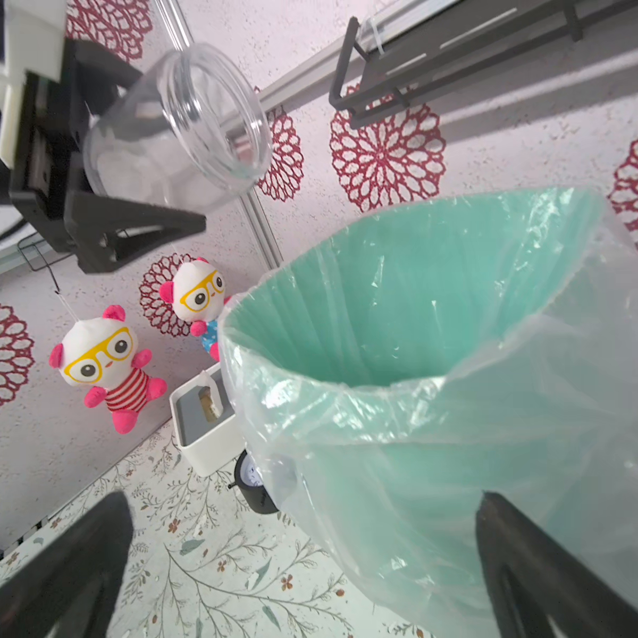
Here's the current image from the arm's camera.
Query: Does the right half of the photo contain less or more of the jar than the left half? Answer in JSON.
Result: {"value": "less"}
Query: If a spotlight sweeping sideways lit the jar first and then the bin liner, which way was it moving, right or left? Answer in JSON.
Result: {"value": "right"}
Query: To centre the bin liner in the frame, would a left or right pan of the camera help? Answer in JSON.
Result: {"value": "right"}
Query: Suppose the bin liner were placed in the jar's spot. Would it appear smaller in the camera image than it does now? Answer in JSON.
Result: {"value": "yes"}
